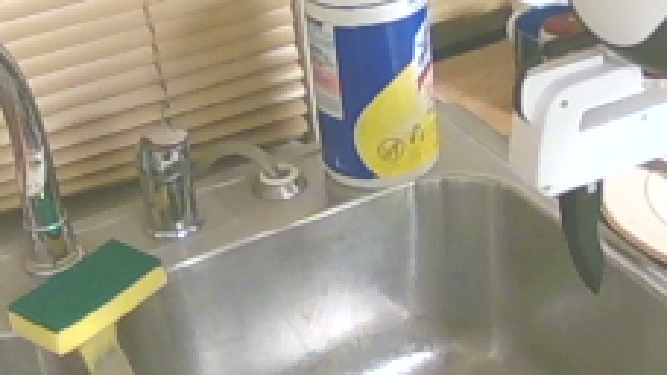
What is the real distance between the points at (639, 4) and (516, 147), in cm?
19.5
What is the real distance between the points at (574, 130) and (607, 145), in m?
0.030
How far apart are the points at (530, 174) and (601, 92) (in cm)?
6.5
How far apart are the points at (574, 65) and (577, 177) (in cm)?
7.0
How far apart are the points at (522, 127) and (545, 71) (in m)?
0.039
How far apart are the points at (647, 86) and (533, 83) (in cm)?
7.8
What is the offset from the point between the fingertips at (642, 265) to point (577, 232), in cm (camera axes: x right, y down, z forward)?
-5.0, -2.9, -4.0
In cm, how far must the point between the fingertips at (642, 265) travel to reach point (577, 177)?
12.5
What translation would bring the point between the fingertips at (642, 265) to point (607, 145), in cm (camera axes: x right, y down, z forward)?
-3.9, -9.1, -8.4
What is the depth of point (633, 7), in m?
0.536
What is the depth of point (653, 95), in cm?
71.3
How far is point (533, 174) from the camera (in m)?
0.692
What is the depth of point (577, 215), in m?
0.740
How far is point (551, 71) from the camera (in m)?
0.683
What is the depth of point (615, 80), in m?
0.690
